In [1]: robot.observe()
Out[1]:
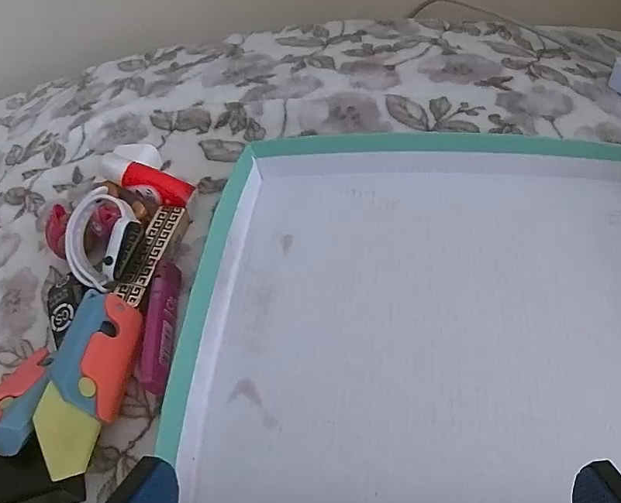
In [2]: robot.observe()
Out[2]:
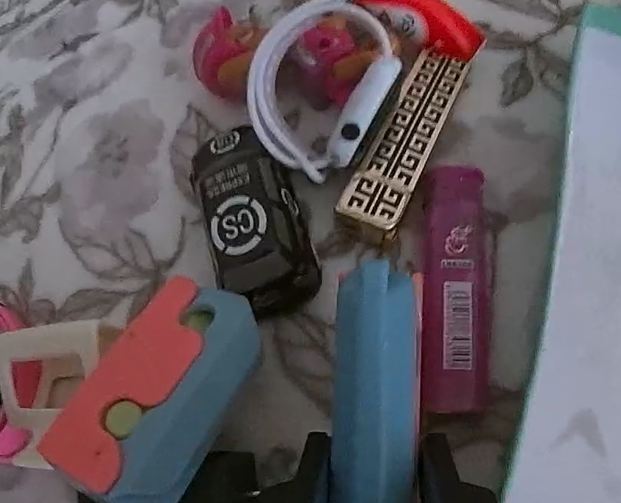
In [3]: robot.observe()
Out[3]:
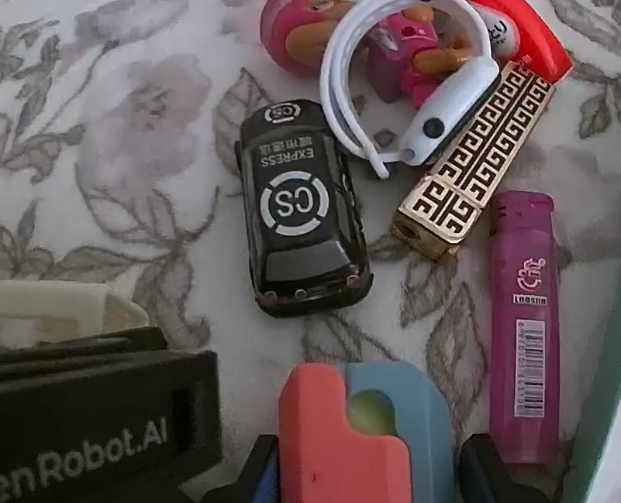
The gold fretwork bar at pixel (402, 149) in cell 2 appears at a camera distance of 6.1 inches.
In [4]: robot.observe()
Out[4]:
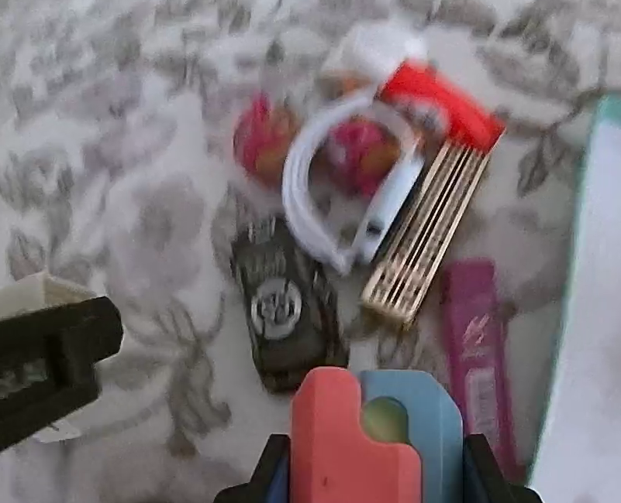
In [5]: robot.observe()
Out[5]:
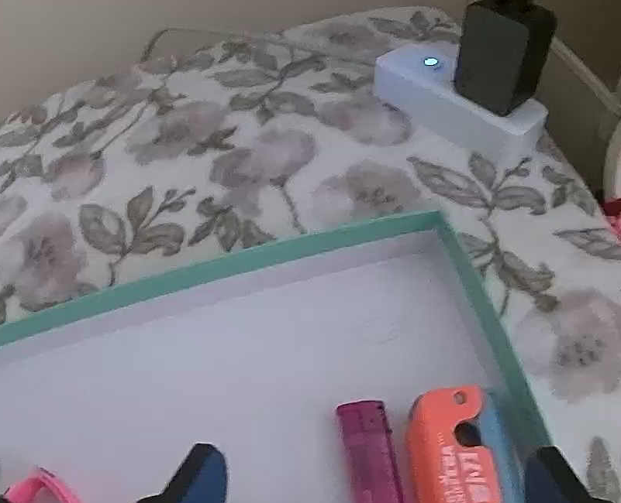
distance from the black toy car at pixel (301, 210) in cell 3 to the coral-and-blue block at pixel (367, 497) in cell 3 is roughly 2.8 inches
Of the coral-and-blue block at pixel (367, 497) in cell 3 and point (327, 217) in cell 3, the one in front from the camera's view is the coral-and-blue block at pixel (367, 497) in cell 3.
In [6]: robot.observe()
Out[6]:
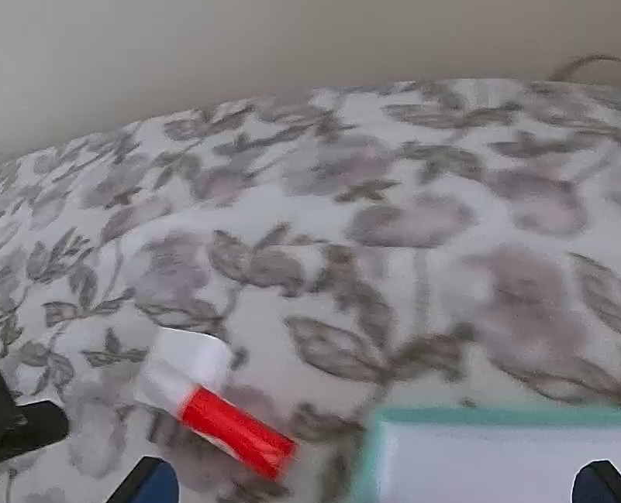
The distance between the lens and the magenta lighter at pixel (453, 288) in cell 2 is 5.4 inches.
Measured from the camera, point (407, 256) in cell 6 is 9.9 inches away.
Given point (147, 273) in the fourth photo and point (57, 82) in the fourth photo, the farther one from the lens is point (57, 82) in the fourth photo.
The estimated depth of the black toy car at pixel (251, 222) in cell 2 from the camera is 5.6 inches.
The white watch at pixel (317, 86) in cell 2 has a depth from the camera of 6.9 inches.
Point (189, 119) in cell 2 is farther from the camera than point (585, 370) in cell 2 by 2.9 inches.
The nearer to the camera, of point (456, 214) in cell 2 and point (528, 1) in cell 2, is point (456, 214) in cell 2.
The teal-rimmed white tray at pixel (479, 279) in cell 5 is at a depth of 7.8 inches.
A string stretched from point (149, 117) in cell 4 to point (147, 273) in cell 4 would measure 4.5 inches.
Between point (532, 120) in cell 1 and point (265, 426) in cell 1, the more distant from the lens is point (532, 120) in cell 1.
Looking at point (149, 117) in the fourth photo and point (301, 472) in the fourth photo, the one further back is point (149, 117) in the fourth photo.
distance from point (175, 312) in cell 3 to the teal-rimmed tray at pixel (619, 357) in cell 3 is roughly 5.0 inches
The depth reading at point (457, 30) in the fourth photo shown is 9.9 inches.
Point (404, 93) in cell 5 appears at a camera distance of 12.1 inches.
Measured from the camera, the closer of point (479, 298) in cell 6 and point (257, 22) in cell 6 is point (479, 298) in cell 6.
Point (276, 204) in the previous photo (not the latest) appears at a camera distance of 10.9 inches.
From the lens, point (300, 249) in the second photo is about 5.8 inches away.
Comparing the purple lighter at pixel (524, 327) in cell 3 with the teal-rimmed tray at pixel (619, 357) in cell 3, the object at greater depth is the purple lighter.
